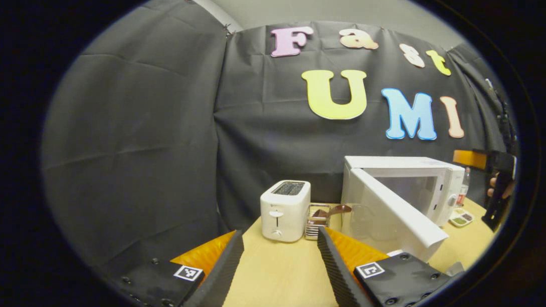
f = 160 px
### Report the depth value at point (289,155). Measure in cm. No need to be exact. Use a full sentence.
The distance between the lens and point (289,155) is 77cm.

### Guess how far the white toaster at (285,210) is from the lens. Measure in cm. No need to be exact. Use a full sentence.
The z-distance from the camera to the white toaster at (285,210) is 42cm.

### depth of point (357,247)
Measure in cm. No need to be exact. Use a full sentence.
The camera depth at point (357,247) is 9cm.

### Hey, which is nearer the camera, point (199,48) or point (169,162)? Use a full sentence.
Of point (199,48) and point (169,162), nearest the camera position is point (169,162).

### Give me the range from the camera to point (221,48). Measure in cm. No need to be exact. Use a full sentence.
Relative to the camera, point (221,48) sits at a depth of 84cm.

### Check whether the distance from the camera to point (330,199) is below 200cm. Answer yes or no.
yes

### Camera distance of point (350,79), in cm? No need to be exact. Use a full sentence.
From the lens, point (350,79) is about 69cm away.

